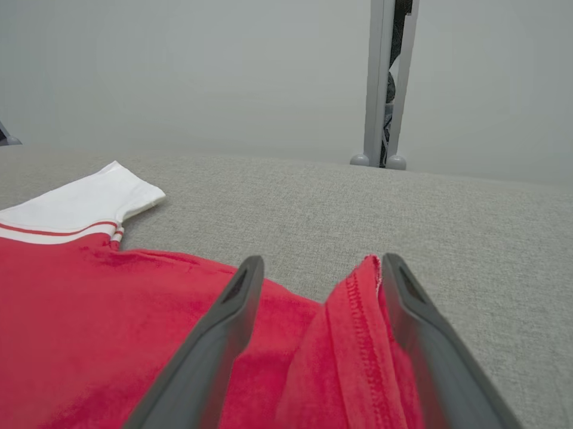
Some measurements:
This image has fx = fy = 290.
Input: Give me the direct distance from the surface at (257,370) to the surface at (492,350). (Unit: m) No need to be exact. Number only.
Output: 0.12
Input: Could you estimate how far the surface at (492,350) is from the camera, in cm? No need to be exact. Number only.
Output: 14
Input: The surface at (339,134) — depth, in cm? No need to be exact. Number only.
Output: 58
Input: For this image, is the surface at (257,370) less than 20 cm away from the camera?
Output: yep
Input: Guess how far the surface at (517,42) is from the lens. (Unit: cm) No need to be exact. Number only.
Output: 41
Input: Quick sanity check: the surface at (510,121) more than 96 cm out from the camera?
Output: nope
